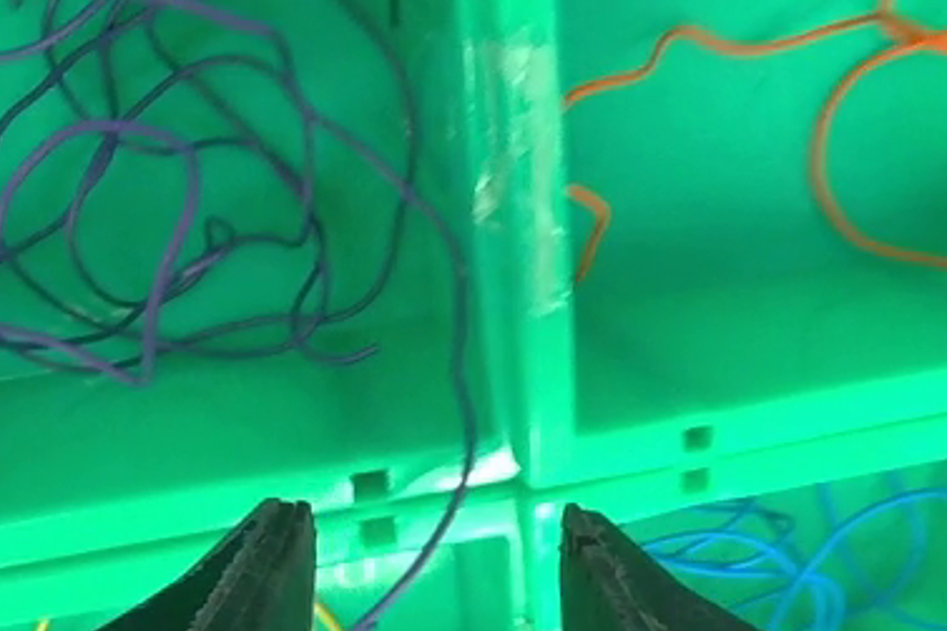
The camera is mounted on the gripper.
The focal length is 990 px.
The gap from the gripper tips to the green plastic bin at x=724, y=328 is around 11.2 cm.
